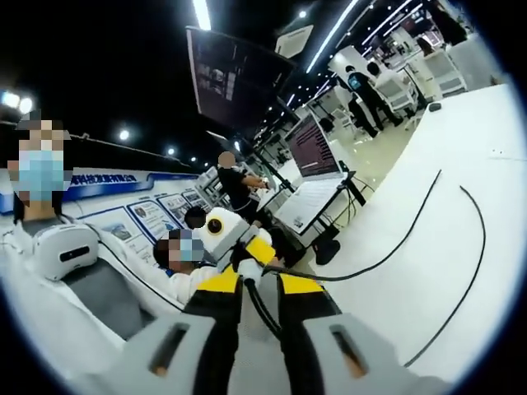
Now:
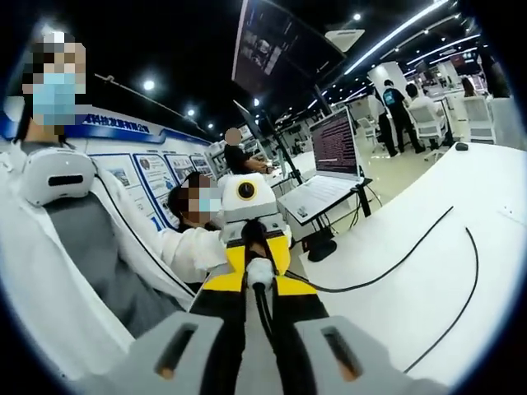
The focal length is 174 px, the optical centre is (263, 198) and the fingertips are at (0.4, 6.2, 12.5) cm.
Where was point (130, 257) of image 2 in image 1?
[151, 308]
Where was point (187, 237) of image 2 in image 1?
[195, 277]
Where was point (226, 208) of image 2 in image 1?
[208, 248]
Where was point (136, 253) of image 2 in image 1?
[155, 303]
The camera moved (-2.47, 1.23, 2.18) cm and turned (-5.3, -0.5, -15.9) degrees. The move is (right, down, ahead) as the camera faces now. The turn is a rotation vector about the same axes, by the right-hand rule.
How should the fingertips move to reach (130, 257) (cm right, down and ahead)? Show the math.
In image 1: (151, 308)
Lens distortion: too large to triangulate
Depth by eye ≈ 22.7 cm
Right of the camera ≈ -23.5 cm
Down from the camera ≈ 10.5 cm
From the fingertips = (right, down, depth) − fingertips = (-23.5, 10.5, 22.7) − (0.4, 6.2, 12.5) = (-23.9, 4.3, 10.2) cm
Between the fingers? no
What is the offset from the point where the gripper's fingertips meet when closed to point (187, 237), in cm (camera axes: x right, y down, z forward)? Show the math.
In image 1: (195, 277)
Lens distortion: too large to triangulate
Depth by eye ≈ 32.9 cm
Right of the camera ≈ -15.7 cm
Down from the camera ≈ 8.1 cm
From the fingertips = (right, down, depth) − fingertips = (-15.7, 8.1, 32.9) − (0.4, 6.2, 12.5) = (-16.1, 1.9, 20.4) cm
Between the fingers? no
